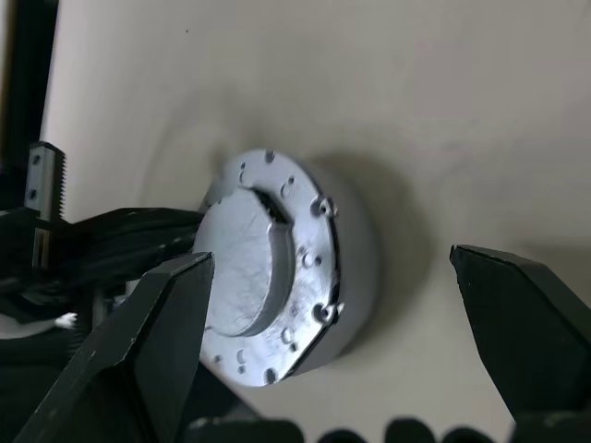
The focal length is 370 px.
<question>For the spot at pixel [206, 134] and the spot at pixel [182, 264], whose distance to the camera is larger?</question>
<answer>The spot at pixel [206, 134].</answer>
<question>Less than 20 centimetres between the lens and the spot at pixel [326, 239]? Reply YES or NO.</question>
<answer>YES.</answer>
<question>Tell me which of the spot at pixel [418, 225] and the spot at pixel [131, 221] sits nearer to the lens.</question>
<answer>The spot at pixel [418, 225].</answer>
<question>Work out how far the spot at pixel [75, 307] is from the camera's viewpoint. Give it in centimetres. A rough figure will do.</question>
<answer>17 centimetres.</answer>
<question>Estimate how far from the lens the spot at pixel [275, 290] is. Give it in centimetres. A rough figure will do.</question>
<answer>13 centimetres.</answer>
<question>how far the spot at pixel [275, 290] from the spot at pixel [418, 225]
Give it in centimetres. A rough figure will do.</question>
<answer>6 centimetres.</answer>
